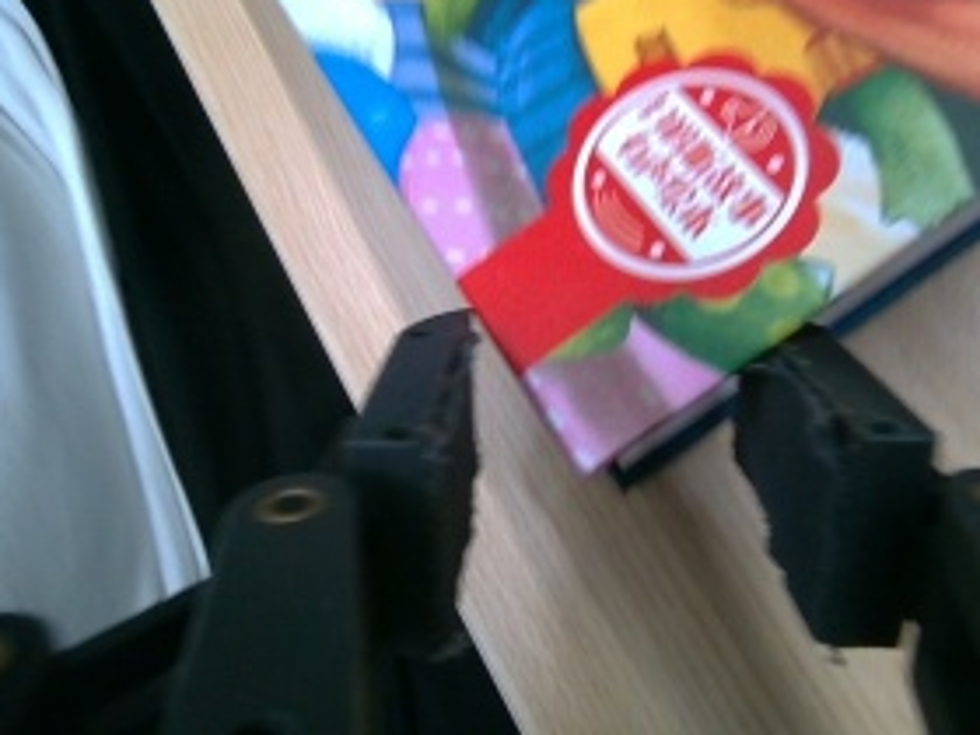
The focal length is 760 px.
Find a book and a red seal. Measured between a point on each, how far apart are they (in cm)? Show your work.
Book: at (701, 99), depth ≈ 10.9 cm
Red seal: at (691, 173), depth ≈ 10.7 cm
Gap in the image plane ≈ 1.1 cm
Depth gap = 10.9 - 10.7 = 0.2 cm
Distance = √(gap in the image plane² + depth gap²) = √(1.1² + 0.2²) = 1.1 cm
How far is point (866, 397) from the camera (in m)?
0.073
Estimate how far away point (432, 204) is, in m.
0.117
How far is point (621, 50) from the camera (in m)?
0.114
